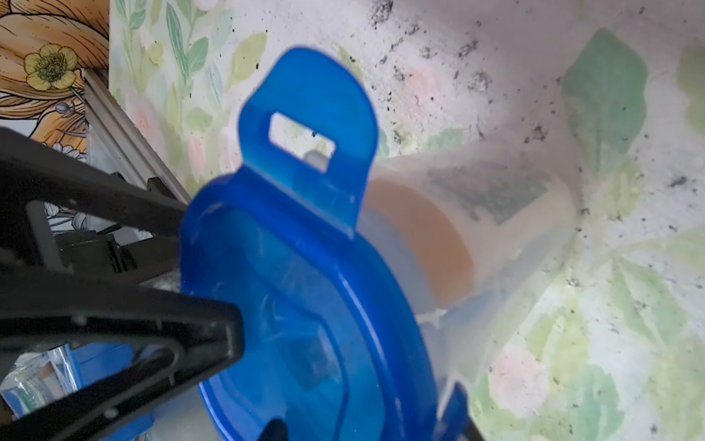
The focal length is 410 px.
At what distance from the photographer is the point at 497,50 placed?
186mm

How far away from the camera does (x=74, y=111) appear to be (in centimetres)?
57.9

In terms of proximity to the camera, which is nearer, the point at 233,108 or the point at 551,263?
the point at 551,263

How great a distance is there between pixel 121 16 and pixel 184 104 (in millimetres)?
144

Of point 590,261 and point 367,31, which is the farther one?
point 367,31

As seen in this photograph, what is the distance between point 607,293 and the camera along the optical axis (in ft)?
0.597

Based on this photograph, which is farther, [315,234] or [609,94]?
[609,94]

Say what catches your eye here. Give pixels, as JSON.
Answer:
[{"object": "lid", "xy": [301, 273]}, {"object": "orange cap", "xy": [431, 243]}]

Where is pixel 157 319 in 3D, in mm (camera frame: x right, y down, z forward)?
(-43, 20, 93)

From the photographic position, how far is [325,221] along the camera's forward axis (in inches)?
3.30

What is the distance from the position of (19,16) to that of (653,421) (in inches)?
26.55

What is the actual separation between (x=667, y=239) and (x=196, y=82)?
0.367 meters

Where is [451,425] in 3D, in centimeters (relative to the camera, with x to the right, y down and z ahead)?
(2.1, 3.9, 8.5)

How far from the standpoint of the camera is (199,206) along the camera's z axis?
10.6 centimetres

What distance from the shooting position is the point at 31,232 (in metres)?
0.133

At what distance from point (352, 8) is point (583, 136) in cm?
14.6

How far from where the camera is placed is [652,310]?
0.172m

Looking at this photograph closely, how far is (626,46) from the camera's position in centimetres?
15.4
